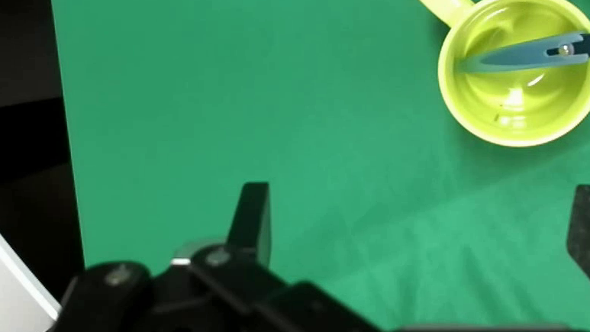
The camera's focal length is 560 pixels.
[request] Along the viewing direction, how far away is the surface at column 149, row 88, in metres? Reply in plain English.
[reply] The camera is separated from the surface at column 149, row 88 by 0.507 metres.
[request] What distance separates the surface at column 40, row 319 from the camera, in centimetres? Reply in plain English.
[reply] The estimated depth of the surface at column 40, row 319 from the camera is 120.5 centimetres.
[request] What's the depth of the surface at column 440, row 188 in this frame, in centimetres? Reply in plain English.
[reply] The z-distance from the camera to the surface at column 440, row 188 is 42.5 centimetres.
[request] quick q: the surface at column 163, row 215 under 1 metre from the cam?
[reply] Yes.
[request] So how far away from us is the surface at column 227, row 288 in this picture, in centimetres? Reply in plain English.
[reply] The distance from the camera to the surface at column 227, row 288 is 10.7 centimetres.
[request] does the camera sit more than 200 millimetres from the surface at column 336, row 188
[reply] Yes.
